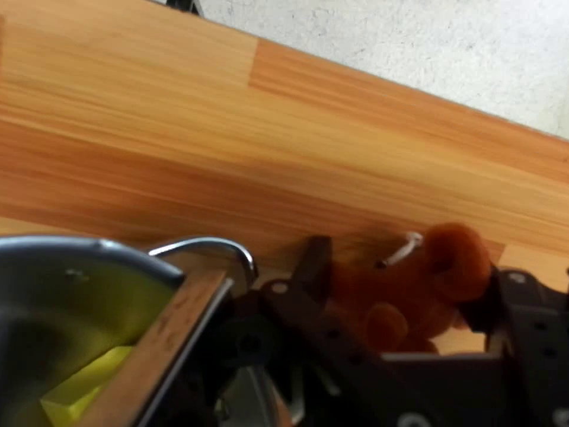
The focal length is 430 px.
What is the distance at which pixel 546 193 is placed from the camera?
165mm

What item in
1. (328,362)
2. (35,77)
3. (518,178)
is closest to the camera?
(328,362)

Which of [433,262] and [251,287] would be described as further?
[251,287]

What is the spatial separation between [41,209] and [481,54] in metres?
0.774

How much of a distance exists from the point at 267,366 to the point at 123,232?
7.1 centimetres

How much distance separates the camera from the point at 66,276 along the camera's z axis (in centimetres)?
13.0

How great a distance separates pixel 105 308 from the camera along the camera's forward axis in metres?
0.139

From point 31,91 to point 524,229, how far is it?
0.181 m

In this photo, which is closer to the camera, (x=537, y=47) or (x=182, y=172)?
(x=182, y=172)

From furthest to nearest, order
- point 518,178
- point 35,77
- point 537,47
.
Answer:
1. point 537,47
2. point 518,178
3. point 35,77

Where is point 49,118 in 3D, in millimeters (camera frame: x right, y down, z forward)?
(-72, -29, 141)

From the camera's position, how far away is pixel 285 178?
0.505 ft

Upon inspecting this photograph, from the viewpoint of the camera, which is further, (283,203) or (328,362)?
(283,203)

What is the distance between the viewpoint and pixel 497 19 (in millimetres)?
720

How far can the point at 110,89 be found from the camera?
140 millimetres

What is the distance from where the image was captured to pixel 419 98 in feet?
0.488

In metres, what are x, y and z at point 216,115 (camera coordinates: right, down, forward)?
(-0.022, -0.032, 0.145)

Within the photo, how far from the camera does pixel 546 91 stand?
30.18 inches

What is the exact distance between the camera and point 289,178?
6.06 inches

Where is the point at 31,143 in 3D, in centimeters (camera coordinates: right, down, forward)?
(-7.9, -2.2, 14.3)

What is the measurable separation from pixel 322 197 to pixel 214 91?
0.051 meters

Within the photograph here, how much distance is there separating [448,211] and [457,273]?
36 mm
